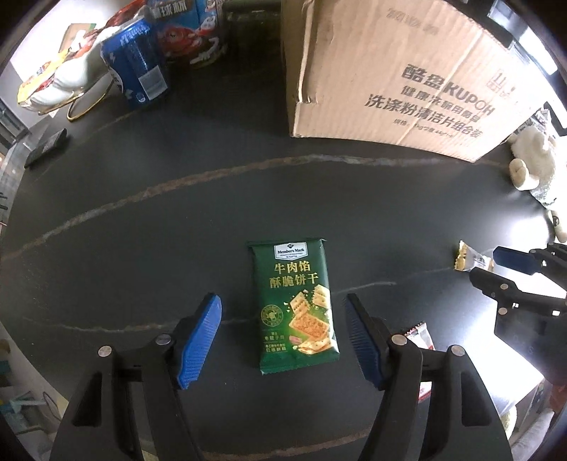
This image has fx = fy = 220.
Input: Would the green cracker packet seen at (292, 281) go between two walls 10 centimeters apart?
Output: Yes
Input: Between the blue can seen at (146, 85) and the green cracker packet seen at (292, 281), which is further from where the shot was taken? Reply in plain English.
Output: Measured from the camera, the farther of the green cracker packet seen at (292, 281) and the blue can seen at (146, 85) is the blue can.
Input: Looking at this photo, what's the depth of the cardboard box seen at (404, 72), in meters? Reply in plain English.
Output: The camera is separated from the cardboard box seen at (404, 72) by 0.089 meters.
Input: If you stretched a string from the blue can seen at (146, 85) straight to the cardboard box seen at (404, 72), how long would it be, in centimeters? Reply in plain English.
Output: As the crow flies, the blue can seen at (146, 85) to the cardboard box seen at (404, 72) is 24.2 centimeters.
